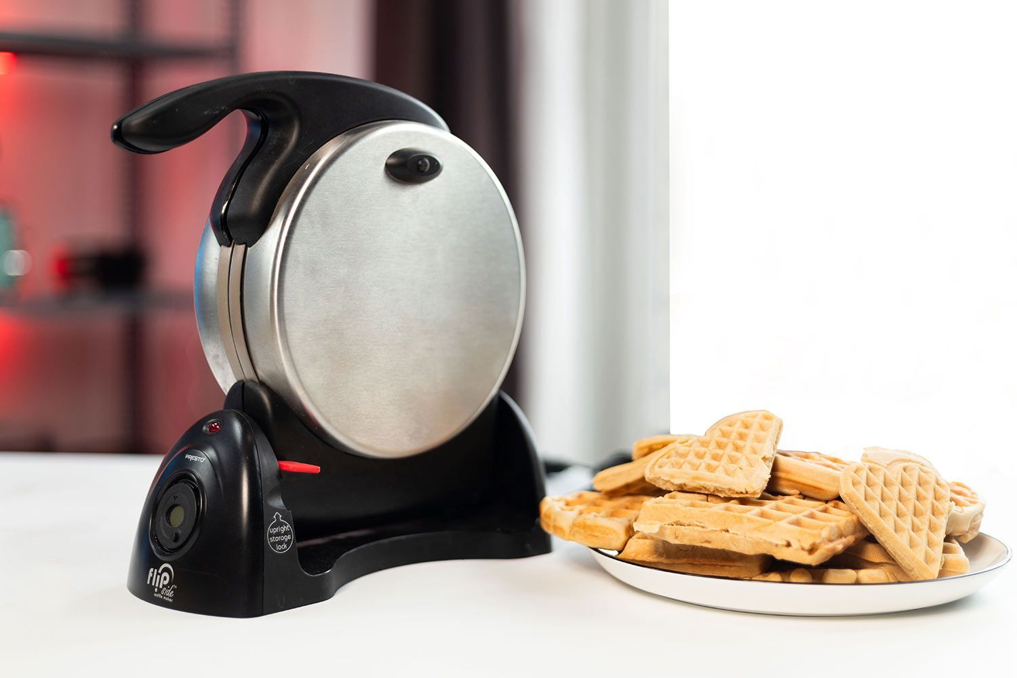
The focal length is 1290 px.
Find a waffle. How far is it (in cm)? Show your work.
Position in the image: (754, 525)
Edges: (638, 519), (866, 533)
Size in pixels = sqrt((866 - 638)^2 + (533 - 519)^2) = 228 px
Real size ≈ 13.1 cm
Depth = focal length * real size / size in pixels = 1290 * 13.1 / 228 = 74.1 cm
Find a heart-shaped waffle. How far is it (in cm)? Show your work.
Position in the image: (721, 457)
Edges: (647, 480), (779, 438)
Size in pixels = sqrt((779 - 647)^2 + (480 - 438)^2) = 139 px
Real size ≈ 8.6 cm
Depth = focal length * real size / size in pixels = 1290 * 8.6 / 139 = 79.8 cm
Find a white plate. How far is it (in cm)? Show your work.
Position in the image: (813, 592)
Edges: (600, 565), (994, 577)
Size in pixels = sqrt((994 - 600)^2 + (577 - 565)^2) = 394 px
Real size ≈ 22.6 cm
Depth = focal length * real size / size in pixels = 1290 * 22.6 / 394 = 74.0 cm
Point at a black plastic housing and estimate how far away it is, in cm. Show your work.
Position in the image: (310, 537)
Edges: (136, 535), (542, 483)
Size in pixels = sqrt((542 - 136)^2 + (535 - 483)^2) = 409 px
Real size ≈ 25.7 cm
Depth = focal length * real size / size in pixels = 1290 * 25.7 / 409 = 81.1 cm
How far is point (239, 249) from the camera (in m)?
0.800
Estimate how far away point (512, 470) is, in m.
0.929
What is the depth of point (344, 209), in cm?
81.0
